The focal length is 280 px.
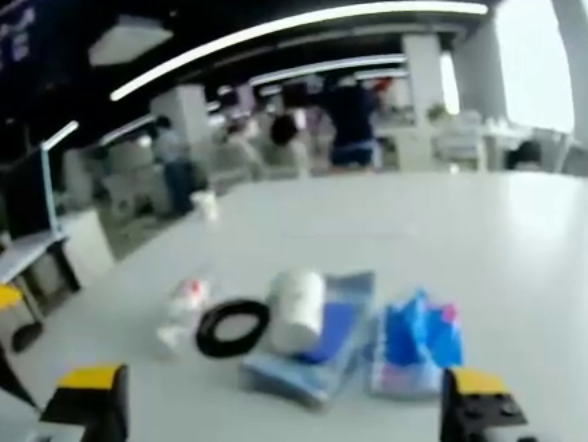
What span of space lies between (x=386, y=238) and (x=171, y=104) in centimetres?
620.6

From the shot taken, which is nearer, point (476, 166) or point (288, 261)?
point (288, 261)

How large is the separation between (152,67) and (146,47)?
1343 mm

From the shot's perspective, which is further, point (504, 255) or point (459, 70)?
point (459, 70)

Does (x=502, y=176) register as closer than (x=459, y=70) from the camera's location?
Yes

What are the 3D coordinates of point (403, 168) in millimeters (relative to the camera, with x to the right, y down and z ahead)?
(1247, -607, 3037)

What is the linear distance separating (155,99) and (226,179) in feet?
12.684

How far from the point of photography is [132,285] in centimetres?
54.4

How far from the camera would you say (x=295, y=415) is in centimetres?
23.0

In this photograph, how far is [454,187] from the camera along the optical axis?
2.669 feet

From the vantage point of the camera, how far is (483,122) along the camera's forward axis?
2819 mm

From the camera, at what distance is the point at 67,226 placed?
1516 mm

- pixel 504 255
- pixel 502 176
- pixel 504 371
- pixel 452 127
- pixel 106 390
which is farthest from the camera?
pixel 452 127

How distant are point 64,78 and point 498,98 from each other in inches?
249.26

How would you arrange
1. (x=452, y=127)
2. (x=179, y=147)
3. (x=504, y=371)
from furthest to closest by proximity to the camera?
(x=179, y=147) → (x=452, y=127) → (x=504, y=371)

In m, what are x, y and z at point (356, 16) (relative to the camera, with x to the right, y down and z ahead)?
(1.159, -3.673, 4.020)

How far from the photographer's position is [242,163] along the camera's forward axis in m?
3.037

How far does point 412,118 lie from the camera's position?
4974mm

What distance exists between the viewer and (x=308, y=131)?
3.001m

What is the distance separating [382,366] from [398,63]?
627.7cm

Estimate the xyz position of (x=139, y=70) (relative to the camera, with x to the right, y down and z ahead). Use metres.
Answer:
(-2.612, -2.692, 3.879)

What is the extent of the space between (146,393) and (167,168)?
364.6cm

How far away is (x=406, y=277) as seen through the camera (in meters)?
0.423
